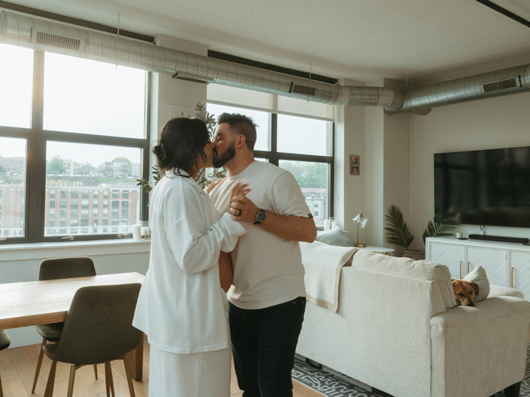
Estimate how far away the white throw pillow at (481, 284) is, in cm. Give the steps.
Edge pixels: (471, 270), (487, 298)
Physical span ≈ 21.3 cm
Span in pixels = sqrt((487 - 471)^2 + (298 - 270)^2) = 32 px
Focal length ≈ 430 px
Distance from the camera = focal length * physical span / span in pixels = 430 * 21.3 / 32 = 286.2 cm
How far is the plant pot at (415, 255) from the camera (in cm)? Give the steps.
Edge pixels: (402, 254), (425, 255)
Physical span ≈ 33.7 cm
Span in pixels = sqrt((425 - 402)^2 + (255 - 254)^2) = 23 px
Distance from the camera = focal length * physical span / span in pixels = 430 * 33.7 / 23 = 630.0 cm
